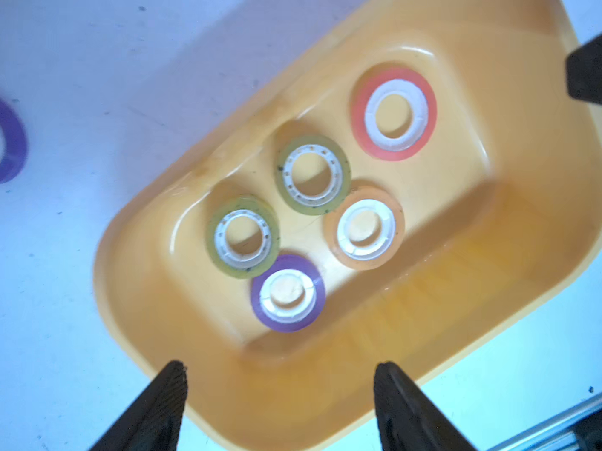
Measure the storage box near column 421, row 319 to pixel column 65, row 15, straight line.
27.1 centimetres
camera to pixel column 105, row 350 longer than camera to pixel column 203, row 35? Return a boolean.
true
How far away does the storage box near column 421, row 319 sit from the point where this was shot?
18.6 centimetres
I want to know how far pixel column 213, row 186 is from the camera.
18.6 centimetres
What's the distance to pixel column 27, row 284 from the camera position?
18.5 centimetres
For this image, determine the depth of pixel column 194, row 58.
16.6 centimetres
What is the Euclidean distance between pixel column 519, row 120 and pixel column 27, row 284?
33.4 centimetres
